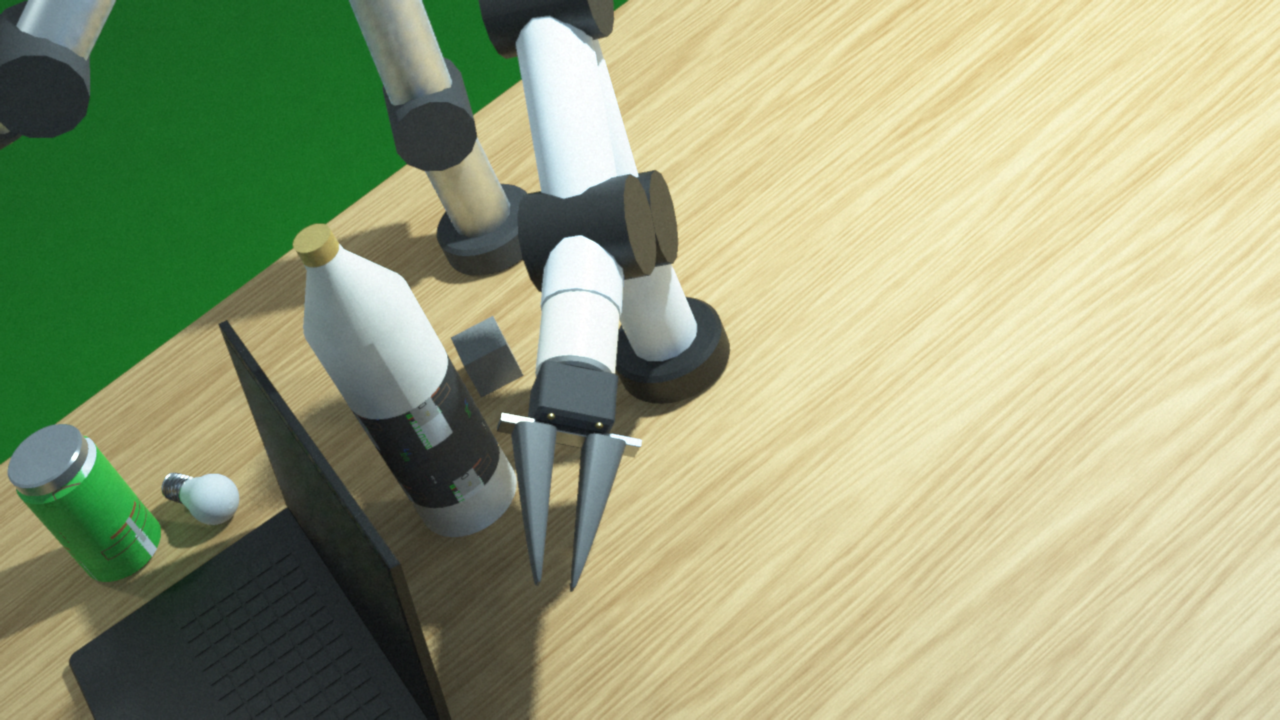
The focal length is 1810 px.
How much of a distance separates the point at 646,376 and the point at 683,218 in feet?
0.763

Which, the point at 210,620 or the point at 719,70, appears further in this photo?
the point at 719,70

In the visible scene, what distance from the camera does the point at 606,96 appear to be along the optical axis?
1395mm

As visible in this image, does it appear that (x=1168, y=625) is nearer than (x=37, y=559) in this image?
Yes

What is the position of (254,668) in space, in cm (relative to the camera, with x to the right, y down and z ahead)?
(-31.4, 25.1, 147.2)

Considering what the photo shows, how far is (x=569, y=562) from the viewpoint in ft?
4.790

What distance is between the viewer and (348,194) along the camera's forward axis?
3.278 metres

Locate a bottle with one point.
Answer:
(402, 387)

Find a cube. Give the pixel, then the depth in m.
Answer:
(486, 356), 1.596 m

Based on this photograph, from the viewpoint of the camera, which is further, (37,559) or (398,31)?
(37,559)

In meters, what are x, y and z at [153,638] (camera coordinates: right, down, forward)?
(-0.412, 0.236, 1.531)

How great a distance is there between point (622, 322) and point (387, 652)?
334 mm

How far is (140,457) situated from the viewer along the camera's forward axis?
5.623 feet

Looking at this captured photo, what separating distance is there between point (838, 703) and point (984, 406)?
28.5 centimetres

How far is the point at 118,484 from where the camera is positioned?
1570 millimetres

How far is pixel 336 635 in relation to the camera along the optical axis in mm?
1467

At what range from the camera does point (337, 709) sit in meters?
1.415

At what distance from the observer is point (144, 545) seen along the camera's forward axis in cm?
159.8

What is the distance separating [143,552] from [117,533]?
0.121ft
